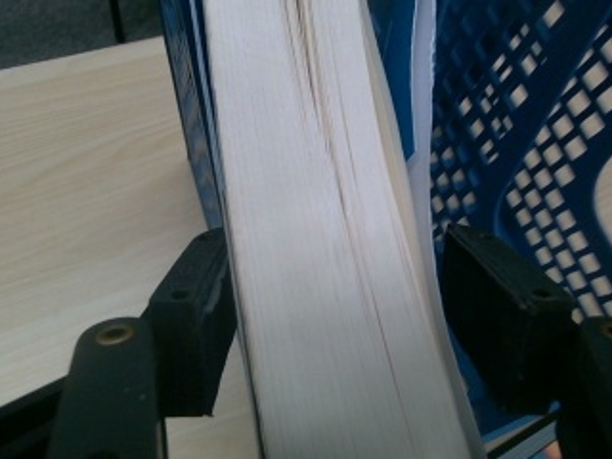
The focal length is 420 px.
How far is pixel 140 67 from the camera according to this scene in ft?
1.22

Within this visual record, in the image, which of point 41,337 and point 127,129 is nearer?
point 41,337

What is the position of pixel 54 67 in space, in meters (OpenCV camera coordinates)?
(-0.218, -0.140, 0.356)

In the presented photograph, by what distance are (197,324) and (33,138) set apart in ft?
1.11

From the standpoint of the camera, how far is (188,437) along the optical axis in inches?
10.88

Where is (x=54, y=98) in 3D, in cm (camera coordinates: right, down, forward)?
(-21.2, -11.0, 34.5)

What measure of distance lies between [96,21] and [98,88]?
1070 millimetres

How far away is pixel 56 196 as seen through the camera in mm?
316

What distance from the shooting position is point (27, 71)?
349 millimetres

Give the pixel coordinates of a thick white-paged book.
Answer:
(327, 268)

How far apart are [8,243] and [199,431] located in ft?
0.63

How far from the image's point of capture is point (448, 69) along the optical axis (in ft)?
0.86

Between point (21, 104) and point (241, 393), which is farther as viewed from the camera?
point (21, 104)

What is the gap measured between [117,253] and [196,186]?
7.9 cm

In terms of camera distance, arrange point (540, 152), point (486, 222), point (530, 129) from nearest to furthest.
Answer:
point (530, 129)
point (486, 222)
point (540, 152)

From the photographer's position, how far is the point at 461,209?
11.30 inches

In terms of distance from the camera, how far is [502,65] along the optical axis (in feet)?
0.74

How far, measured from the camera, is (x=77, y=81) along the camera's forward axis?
0.35 metres
